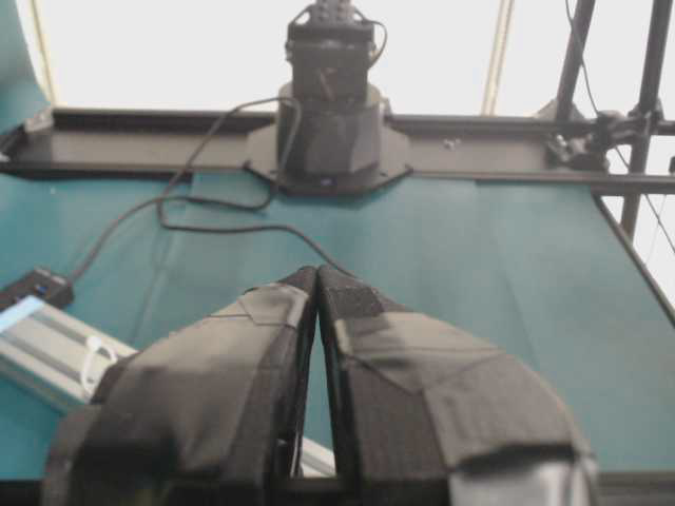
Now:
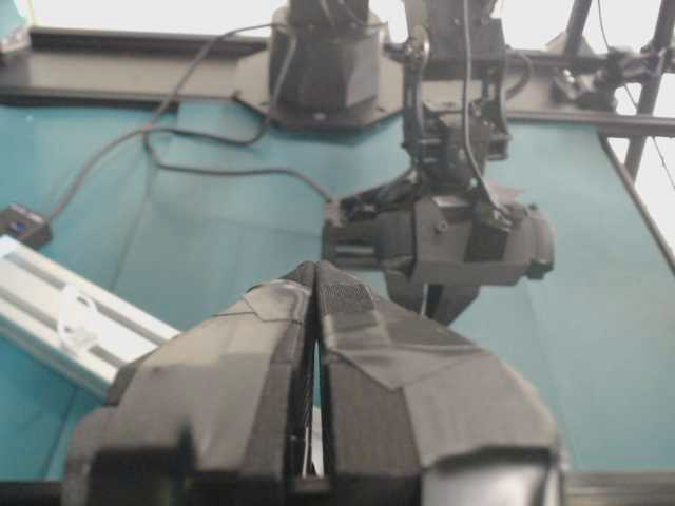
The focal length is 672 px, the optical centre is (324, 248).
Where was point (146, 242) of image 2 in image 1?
[162, 301]
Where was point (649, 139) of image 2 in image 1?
[643, 198]
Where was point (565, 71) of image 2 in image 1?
[558, 135]
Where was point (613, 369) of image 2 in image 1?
[614, 411]
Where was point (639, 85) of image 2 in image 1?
[629, 147]
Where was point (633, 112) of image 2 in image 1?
[625, 171]
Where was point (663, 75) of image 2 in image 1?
[651, 137]
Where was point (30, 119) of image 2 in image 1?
[53, 191]
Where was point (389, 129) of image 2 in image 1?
[391, 192]
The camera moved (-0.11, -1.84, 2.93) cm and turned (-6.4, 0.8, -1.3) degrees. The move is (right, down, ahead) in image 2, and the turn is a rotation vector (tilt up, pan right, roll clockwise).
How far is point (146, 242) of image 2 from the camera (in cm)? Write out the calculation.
Same point in image 1: (162, 301)
Lens distortion: small
Corrected for the turn = (162, 301) rotated by (6.4, -0.8, 1.3) degrees = (152, 222)
Shift in y = 222 − 242 = -20 px
Pixels from centre = 222 − 248 = -26 px
Depth = (focal length × move down − pixels from centre × move ahead) ÷ shift = (672 × (-1.84) − (-26) × 2.93) ÷ (-20) = (-1236.48 − (-76.18)) ÷ (-20) = -1160.3 ÷ (-20) = 58.0 cm
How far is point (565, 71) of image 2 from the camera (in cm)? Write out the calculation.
Same point in image 1: (558, 135)
Lens distortion: small
Corrected for the turn = (558, 135) rotated by (6.4, -0.8, 1.3) degrees = (557, 62)
Shift in y = 62 − 71 = -9 px, too small to triangulate
Estimated depth ≈ 87.3 cm
